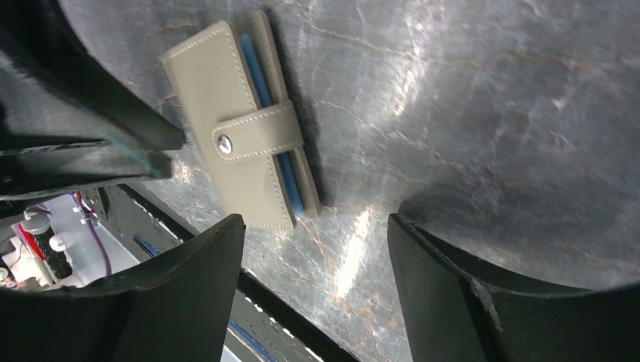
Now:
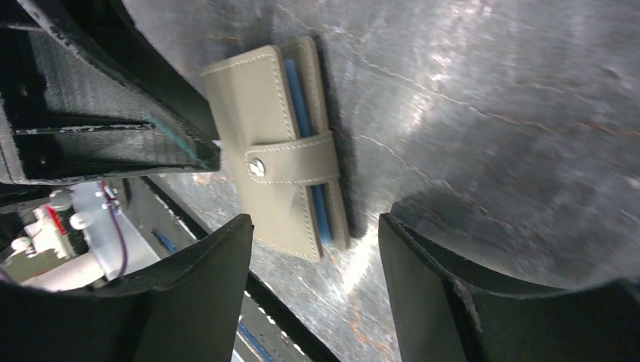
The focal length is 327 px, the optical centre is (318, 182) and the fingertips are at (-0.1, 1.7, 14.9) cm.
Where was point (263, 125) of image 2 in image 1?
[226, 101]
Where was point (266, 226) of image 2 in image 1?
[240, 205]
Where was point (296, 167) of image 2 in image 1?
[261, 137]
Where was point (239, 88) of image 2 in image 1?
[200, 67]
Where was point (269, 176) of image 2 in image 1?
[237, 150]
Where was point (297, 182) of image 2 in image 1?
[263, 152]
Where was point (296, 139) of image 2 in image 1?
[258, 110]
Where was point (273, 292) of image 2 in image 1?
[258, 279]
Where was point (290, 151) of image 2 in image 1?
[254, 123]
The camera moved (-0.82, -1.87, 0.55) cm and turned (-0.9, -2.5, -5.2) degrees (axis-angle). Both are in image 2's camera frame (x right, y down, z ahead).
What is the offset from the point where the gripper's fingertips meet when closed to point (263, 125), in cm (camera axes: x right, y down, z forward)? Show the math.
Match in image 1: (226, 101)
Lens distortion: small
With the camera's turn undone = (226, 101) rotated by (0.9, 2.5, 5.2) degrees = (249, 89)
Shift in y = 89 − 125 = -36 px
Pixels from centre = 89 − 182 = -93 px
Depth = (focal length × move down − pixels from centre × move ahead) / shift = (327 × (-1.87) − (-93) × 0.55) / (-36) = (-611.49 − (-51.15)) / (-36) = -560.34 / (-36) = 15.6 cm
Right of the camera = (x − centre x) × depth / focal length = (263 − 318) × 15.6 / 327 = -2.6 cm
Down from the camera = (y − centre y) × depth / focal length = (125 − 182) × 15.6 / 327 = -2.7 cm
Offset = (right, down, depth) − fingertips = (-2.6, -2.7, 15.6) − (-0.1, 1.7, 14.9) = (-2.5, -4.4, 0.7) cm
Between the fingers? no
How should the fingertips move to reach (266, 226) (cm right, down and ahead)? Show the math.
Match in image 1: (240, 205)
Lens distortion: small
With the camera's turn undone = (240, 205) rotated by (0.9, 2.5, 5.2) degrees = (253, 193)
Shift in y = 193 − 226 = -33 px
Pixels from centre = 193 − 182 = 11 px
Depth = (focal length × move down − pixels from centre × move ahead) / shift = (327 × (-1.87) − 11 × 0.55) / (-33) = (-611.49 − 6.05) / (-33) = -617.54 / (-33) = 18.7 cm
Right of the camera = (x − centre x) × depth / focal length = (266 − 318) × 18.7 / 327 = -3.0 cm
Down from the camera = (y − centre y) × depth / focal length = (226 − 182) × 18.7 / 327 = 2.5 cm
Offset = (right, down, depth) − fingertips = (-3.0, 2.5, 18.7) − (-0.1, 1.7, 14.9) = (-2.9, 0.8, 3.8) cm
Between the fingers? no
